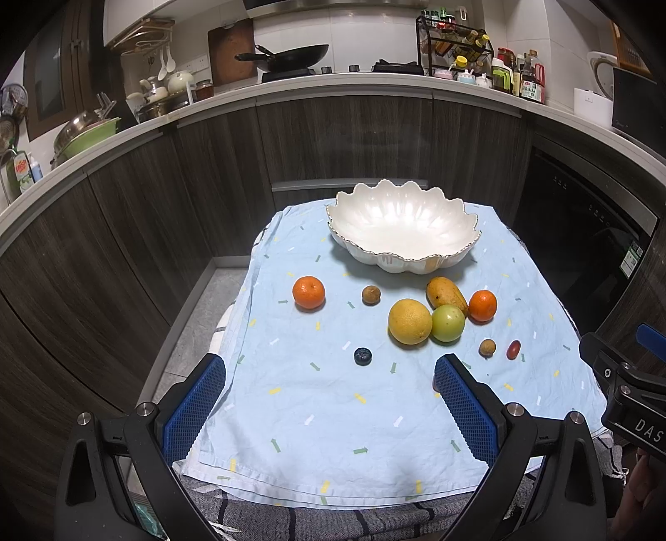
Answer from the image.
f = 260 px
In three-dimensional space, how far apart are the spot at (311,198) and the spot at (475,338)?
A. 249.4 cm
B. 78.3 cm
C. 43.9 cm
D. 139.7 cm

B.

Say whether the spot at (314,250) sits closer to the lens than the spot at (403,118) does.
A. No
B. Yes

B.

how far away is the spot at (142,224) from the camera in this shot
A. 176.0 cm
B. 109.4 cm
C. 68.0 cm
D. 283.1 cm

C.

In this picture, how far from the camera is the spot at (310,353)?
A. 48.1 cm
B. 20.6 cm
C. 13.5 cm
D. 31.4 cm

D.

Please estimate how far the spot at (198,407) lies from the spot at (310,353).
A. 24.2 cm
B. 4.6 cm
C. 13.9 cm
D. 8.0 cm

A.

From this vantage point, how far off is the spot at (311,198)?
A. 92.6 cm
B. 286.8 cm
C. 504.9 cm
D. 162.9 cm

A.

